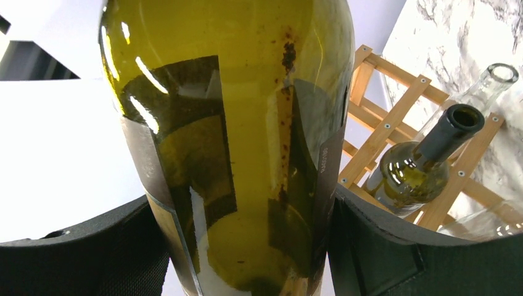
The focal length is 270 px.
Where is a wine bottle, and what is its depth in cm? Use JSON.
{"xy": [227, 69], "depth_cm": 5.4}
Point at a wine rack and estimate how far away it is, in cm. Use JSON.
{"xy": [387, 126], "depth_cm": 36.5}
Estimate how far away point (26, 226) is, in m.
0.652
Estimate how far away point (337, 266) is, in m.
0.114
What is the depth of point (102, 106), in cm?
81.9
